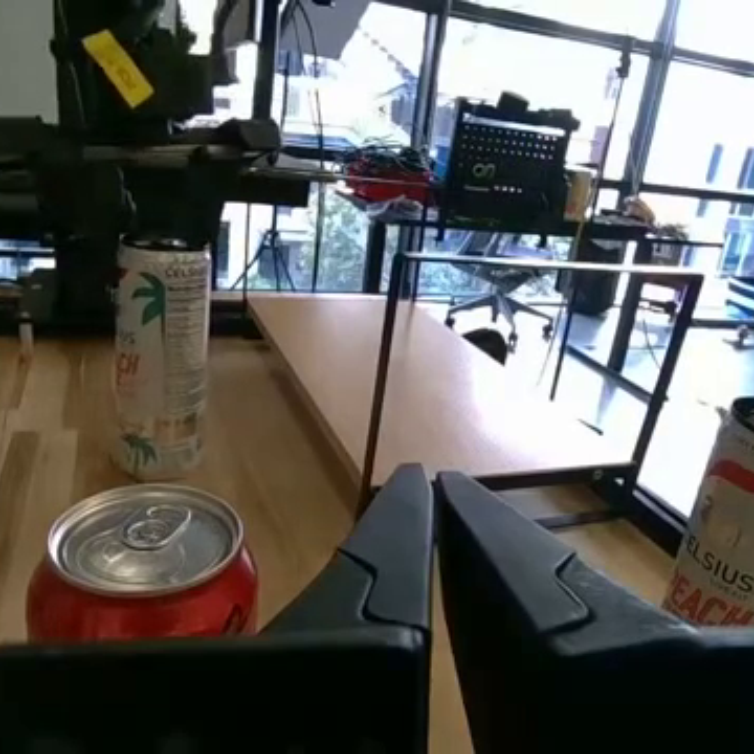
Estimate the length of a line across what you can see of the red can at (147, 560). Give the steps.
Physical size ≈ 5.7 cm
Opposite edges: (38, 566), (251, 556)
Apparent size = √((251 − 38)² + (566 − 556)²) = 213 px
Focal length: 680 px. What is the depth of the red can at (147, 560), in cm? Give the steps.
Distance from the camera = focal length × physical size ÷ apparent size = 680 × 5.7 ÷ 213 = 18.2 cm
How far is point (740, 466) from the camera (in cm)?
24.9
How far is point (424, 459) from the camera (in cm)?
43.2
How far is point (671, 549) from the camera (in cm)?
44.6
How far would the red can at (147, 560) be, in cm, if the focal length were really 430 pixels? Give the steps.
Distance from the camera = focal length × physical size ÷ apparent size = 430 × 5.7 ÷ 213 = 11.5 cm
